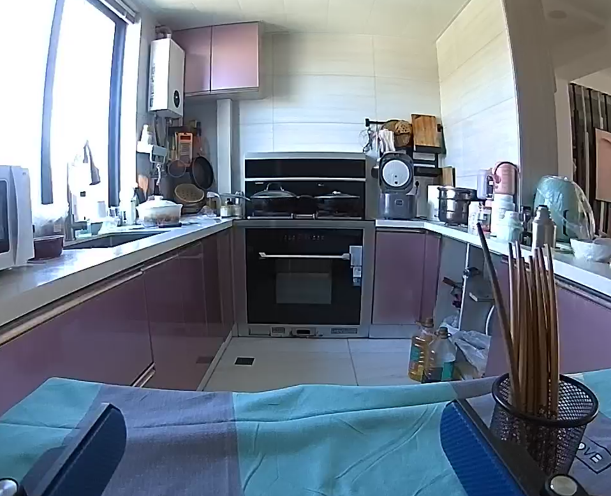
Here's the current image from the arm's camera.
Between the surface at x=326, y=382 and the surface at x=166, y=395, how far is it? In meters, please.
1.645
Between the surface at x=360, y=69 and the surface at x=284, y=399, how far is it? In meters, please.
2.950
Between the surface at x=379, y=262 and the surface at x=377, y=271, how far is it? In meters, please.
0.059
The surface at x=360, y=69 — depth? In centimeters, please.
285.4
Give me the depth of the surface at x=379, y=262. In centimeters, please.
248.4
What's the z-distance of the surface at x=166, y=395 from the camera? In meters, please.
0.420
